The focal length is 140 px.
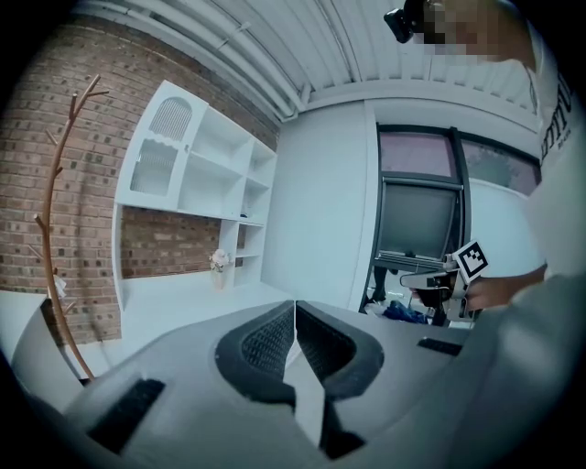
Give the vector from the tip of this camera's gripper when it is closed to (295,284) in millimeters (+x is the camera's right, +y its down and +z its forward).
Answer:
(7, 455, 1225)

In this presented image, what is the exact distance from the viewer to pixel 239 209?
90.7 cm

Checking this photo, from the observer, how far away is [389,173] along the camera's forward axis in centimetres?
115.1

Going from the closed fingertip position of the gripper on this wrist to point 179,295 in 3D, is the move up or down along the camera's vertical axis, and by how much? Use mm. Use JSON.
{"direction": "down", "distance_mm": 318}

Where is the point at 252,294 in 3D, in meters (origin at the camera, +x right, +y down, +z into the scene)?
(-0.293, 0.429, 0.908)

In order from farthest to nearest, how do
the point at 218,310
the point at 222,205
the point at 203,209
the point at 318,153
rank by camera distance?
the point at 318,153, the point at 222,205, the point at 203,209, the point at 218,310

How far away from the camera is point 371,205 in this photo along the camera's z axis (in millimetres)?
1022

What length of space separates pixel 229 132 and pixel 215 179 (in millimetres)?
361

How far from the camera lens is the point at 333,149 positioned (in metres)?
1.206

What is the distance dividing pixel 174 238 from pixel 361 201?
145.5 centimetres

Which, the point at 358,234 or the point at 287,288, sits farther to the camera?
the point at 287,288

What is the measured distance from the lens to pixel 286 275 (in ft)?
4.578

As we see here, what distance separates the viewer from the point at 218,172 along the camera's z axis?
2.763ft

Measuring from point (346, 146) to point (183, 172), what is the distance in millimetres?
1322

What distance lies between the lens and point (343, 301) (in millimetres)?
1086

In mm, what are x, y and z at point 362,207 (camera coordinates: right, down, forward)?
(566, -219, 1065)

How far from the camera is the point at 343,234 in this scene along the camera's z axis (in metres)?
1.129

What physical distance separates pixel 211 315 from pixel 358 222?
118.9 cm

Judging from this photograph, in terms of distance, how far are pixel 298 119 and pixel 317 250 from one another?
1.618 metres

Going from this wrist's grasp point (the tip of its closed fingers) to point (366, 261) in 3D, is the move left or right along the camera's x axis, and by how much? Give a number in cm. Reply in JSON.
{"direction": "right", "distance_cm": 57.3}

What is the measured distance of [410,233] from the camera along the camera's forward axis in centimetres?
118.4

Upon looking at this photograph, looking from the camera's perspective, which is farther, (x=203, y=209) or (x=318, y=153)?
(x=318, y=153)

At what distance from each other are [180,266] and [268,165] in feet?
3.594

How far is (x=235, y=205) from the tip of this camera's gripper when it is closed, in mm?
933

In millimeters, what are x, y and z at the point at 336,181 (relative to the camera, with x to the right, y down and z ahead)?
(388, -474, 1183)

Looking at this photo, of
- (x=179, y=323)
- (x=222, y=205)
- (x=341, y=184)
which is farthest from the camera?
(x=341, y=184)

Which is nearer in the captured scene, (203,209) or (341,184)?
(203,209)
